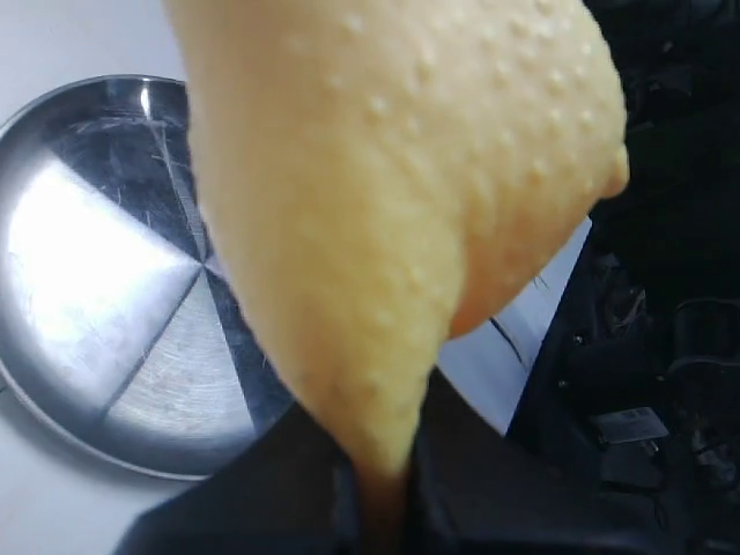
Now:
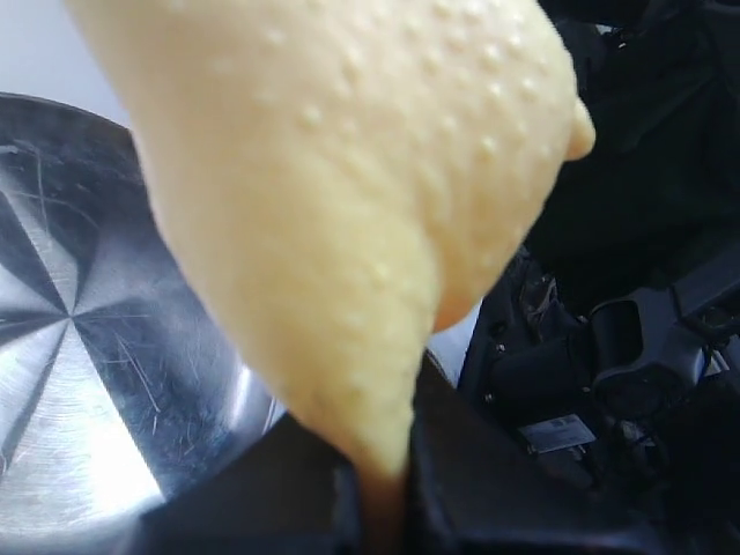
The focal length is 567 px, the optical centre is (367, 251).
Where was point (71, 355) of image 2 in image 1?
[199, 295]
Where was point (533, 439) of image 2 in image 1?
[605, 429]
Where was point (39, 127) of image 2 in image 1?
[184, 107]
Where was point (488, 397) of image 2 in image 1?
[561, 383]
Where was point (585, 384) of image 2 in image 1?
[660, 373]
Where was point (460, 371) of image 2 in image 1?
[535, 358]
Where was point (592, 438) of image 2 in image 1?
[665, 433]
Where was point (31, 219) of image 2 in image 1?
[180, 182]
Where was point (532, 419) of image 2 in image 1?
[604, 408]
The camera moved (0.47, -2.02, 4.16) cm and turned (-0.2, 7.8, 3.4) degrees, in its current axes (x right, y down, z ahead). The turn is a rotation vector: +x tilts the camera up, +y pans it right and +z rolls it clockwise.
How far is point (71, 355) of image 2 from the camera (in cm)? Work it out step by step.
Same point in image 1: (199, 295)
Lens distortion: small
Corrected for the turn = (199, 295) rotated by (0.2, -7.8, -3.4) degrees = (114, 308)
Shift in y = 308 - 355 = -47 px
Pixels from centre = 308 - 251 = 57 px
Depth = (focal length · move down - pixels from centre · move ahead) / shift = (567 · (-2.02) - 57 · 4.16) / (-47) = (-1145.34 - 237.12) / (-47) = -1382.46 / (-47) = 29.4 cm
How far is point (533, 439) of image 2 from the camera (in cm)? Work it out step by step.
Same point in image 1: (605, 429)
Lens distortion: small
Corrected for the turn = (605, 429) rotated by (0.2, -7.8, -3.4) degrees = (528, 407)
Shift in y = 407 - 439 = -32 px
Pixels from centre = 407 - 251 = 156 px
Depth = (focal length · move down - pixels from centre · move ahead) / shift = (567 · (-2.02) - 156 · 4.16) / (-32) = (-1145.34 - 648.96) / (-32) = -1794.3 / (-32) = 56.1 cm
